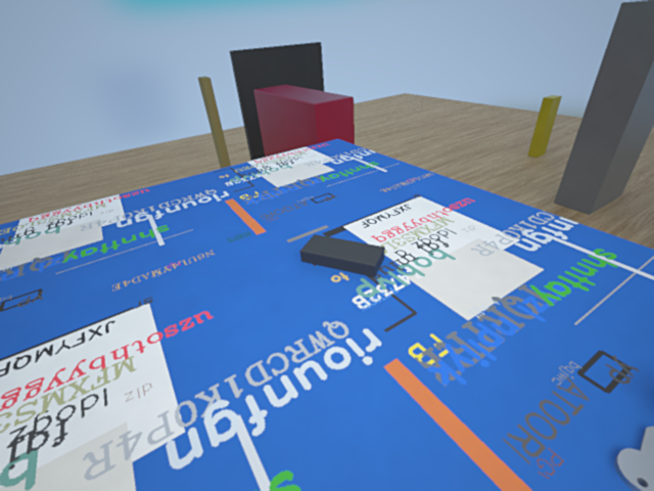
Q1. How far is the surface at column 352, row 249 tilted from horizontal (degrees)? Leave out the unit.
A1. 0

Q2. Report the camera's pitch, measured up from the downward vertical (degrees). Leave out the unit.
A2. 57

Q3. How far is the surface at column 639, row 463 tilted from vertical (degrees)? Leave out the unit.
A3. 90

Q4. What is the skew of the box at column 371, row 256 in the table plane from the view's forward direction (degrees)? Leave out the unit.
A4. 64

